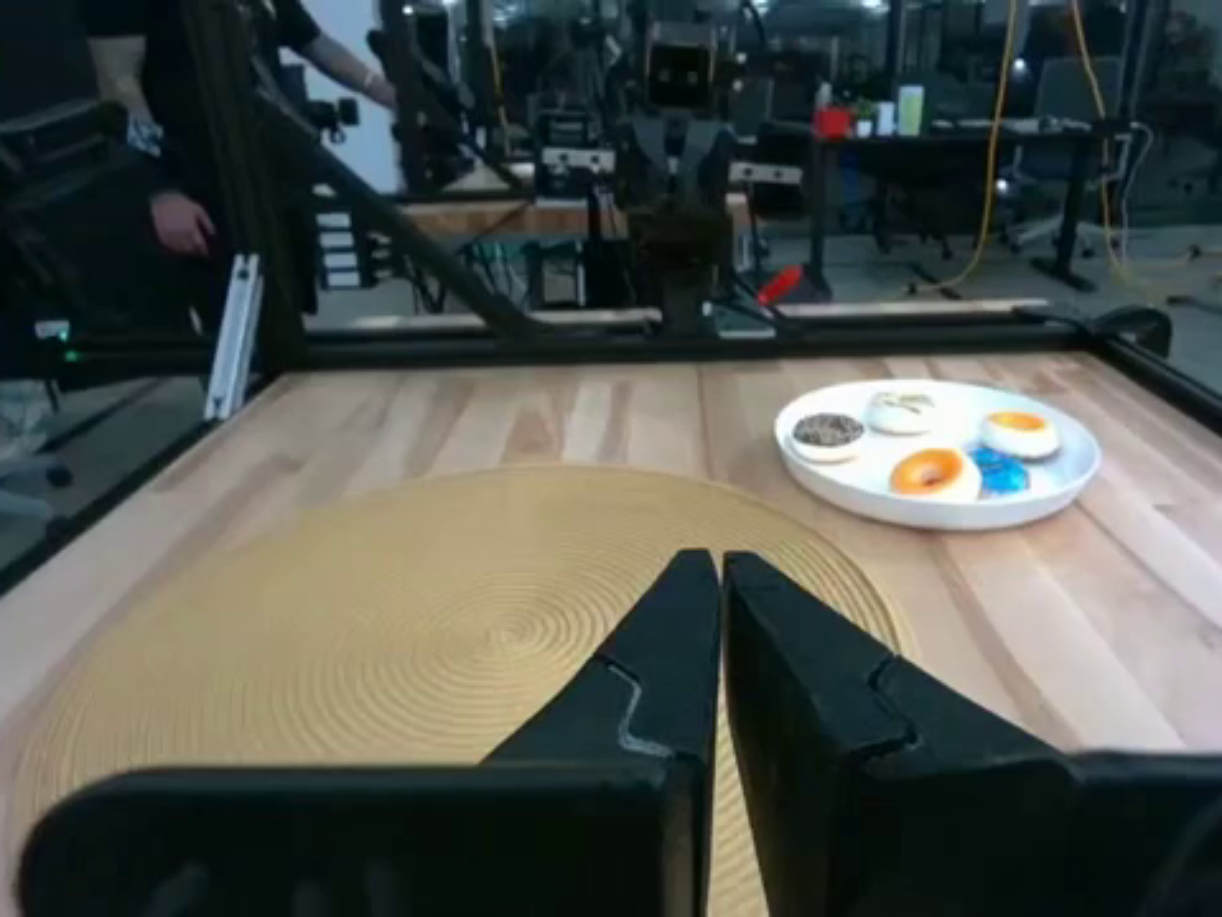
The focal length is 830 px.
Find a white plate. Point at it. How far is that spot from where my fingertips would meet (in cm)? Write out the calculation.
Where the fingertips would meet: at (732, 595), depth ≈ 10.9 cm
White plate: at (851, 485), depth ≈ 46.7 cm
Ahead = object depth - fingertip depth = 46.7 - 10.9 = 35.8 cm
Right of the fingertips ≈ 10.2 cm
Down from the fingertips ≈ -0.1 cm
Total distance = √(ahead² + right² + down²) = √(35.8² + 10.2² + (-0.1)²) = 37.2 cm
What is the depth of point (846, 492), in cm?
47.2
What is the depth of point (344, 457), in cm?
57.5
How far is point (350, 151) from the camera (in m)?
1.891
